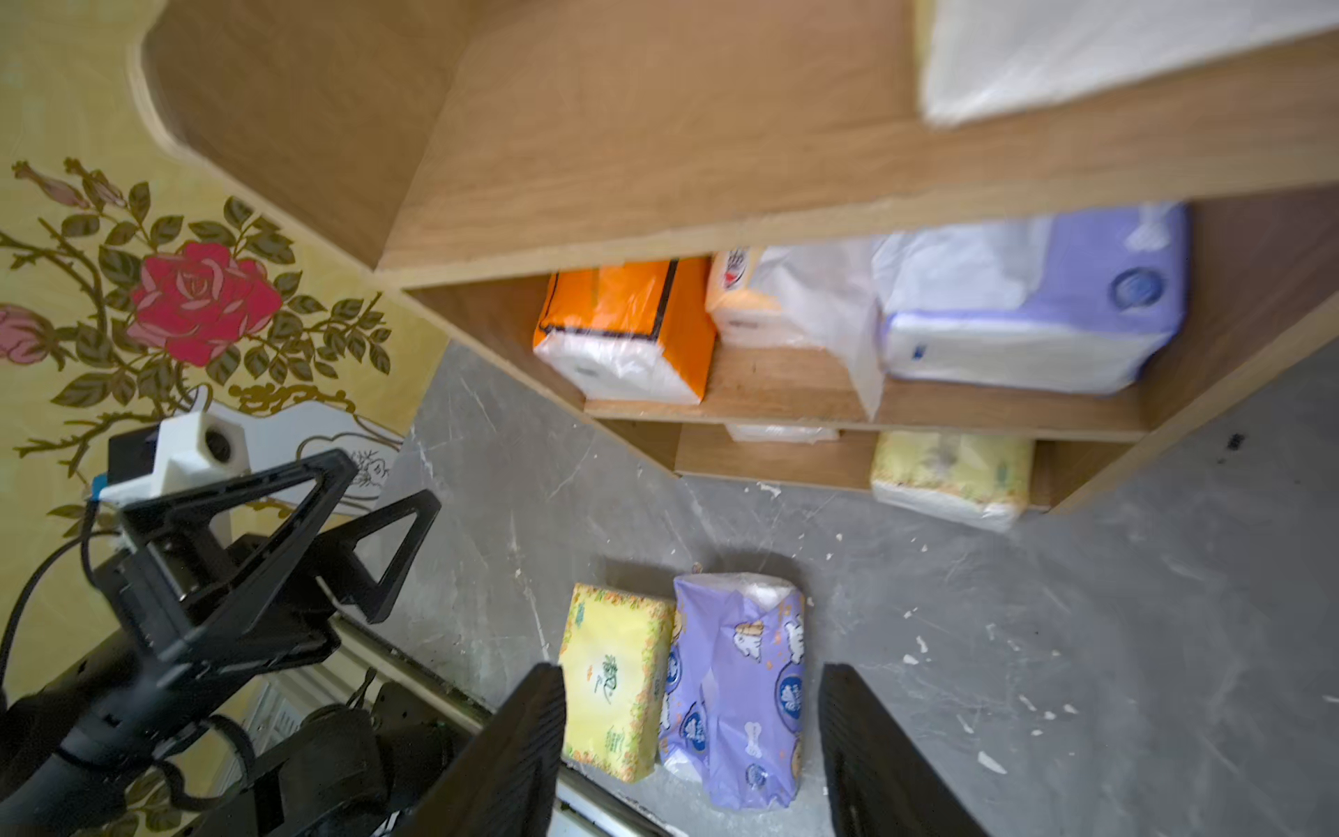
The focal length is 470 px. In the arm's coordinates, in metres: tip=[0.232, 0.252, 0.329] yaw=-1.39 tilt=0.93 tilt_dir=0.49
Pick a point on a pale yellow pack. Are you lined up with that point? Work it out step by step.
Pale yellow pack: pixel (949, 475)
Where the gripper would land if lowered vertically: (841, 653)
Error right in the picture ≈ 0.088 m
Error up in the picture ≈ 0.105 m
Picture right, in the arm's axes = (cos(yaw), sin(yaw)) = (cos(-1.39), sin(-1.39)) = (0.180, -0.984)
Picture up, in the arm's axes = (-sin(yaw), cos(yaw)) = (0.984, 0.180)
Move = error right × picture right + error up × picture up = 0.088 × (0.180, -0.984) + 0.105 × (0.984, 0.180) = (0.119, -0.068) m
Goal = tip + move = (0.232, 0.252) + (0.119, -0.068) = (0.351, 0.184) m
Length of the move = √(0.119² + (-0.068)²) = 0.137 m
Lined up (within 0.02 m)? 0.137 ≥ 0.02, so no
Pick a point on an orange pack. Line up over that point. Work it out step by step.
Orange pack: pixel (623, 319)
Where the gripper would land if lowered vertically: (841, 653)
Error right in the picture ≈ -0.067 m
Error up in the picture ≈ 0.149 m
Picture right, in the arm's axes = (cos(yaw), sin(yaw)) = (cos(-1.39), sin(-1.39)) = (0.180, -0.984)
Picture up, in the arm's axes = (-sin(yaw), cos(yaw)) = (0.984, 0.180)
Move = error right × picture right + error up × picture up = -0.067 × (0.180, -0.984) + 0.149 × (0.984, 0.180) = (0.135, 0.093) m
Goal = tip + move = (0.232, 0.252) + (0.135, 0.093) = (0.367, 0.345) m
Length of the move = √(0.135² + 0.093²) = 0.164 m
Lined up to begin with (within 0.02 m)? 0.164 ≥ 0.02, so no
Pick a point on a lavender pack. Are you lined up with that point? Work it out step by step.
Lavender pack: pixel (1036, 304)
Where the gripper would land if lowered vertically: (841, 653)
Error right in the picture ≈ 0.109 m
Error up in the picture ≈ 0.122 m
Picture right, in the arm's axes = (cos(yaw), sin(yaw)) = (cos(-1.39), sin(-1.39)) = (0.180, -0.984)
Picture up, in the arm's axes = (-sin(yaw), cos(yaw)) = (0.984, 0.180)
Move = error right × picture right + error up × picture up = 0.109 × (0.180, -0.984) + 0.122 × (0.984, 0.180) = (0.140, -0.085) m
Goal = tip + move = (0.232, 0.252) + (0.140, -0.085) = (0.372, 0.167) m
Length of the move = √(0.140² + (-0.085)²) = 0.164 m
Lined up (within 0.02 m)? 0.164 ≥ 0.02, so no
